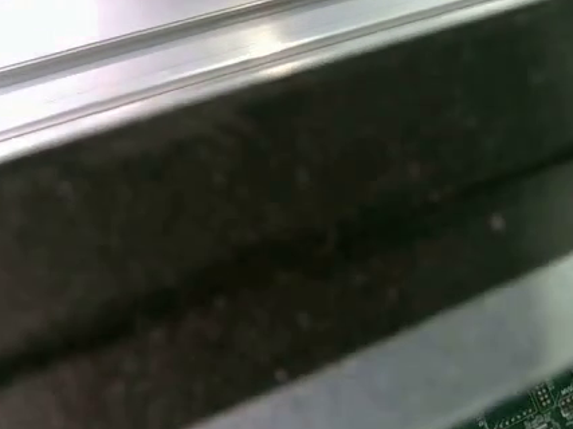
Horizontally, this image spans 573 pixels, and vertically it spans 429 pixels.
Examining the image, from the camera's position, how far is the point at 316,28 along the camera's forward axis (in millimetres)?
226

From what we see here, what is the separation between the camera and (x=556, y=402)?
188 millimetres

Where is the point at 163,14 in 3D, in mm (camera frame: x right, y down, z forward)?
(-48, -78, 208)

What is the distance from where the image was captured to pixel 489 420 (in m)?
0.180

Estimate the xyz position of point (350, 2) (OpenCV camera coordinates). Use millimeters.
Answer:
(28, -91, 232)

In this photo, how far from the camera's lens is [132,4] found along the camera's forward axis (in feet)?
0.673

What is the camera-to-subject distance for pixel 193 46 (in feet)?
0.693

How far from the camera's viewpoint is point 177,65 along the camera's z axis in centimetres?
20.8

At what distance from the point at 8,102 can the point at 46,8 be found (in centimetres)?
3.9

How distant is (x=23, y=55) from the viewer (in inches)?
7.57

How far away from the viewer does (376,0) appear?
235 mm

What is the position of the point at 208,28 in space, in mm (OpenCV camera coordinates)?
(-31, -74, 213)

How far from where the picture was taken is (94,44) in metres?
0.200

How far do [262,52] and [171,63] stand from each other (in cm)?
3.7
